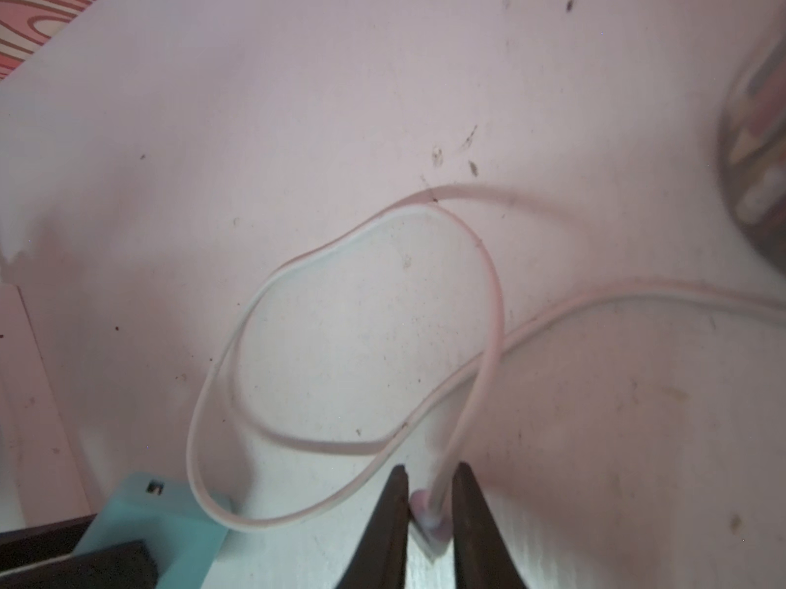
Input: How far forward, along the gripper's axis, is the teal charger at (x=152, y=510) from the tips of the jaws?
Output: Counting only the direction the gripper points, the teal charger at (x=152, y=510) is ahead of the jaw tips by 0.5 inches.
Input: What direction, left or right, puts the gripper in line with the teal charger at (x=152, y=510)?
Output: Relative to the end effector, the teal charger at (x=152, y=510) falls on the left.
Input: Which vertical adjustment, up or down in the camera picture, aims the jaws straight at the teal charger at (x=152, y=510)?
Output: For pointing at the teal charger at (x=152, y=510), the required shift in the wrist image is down.
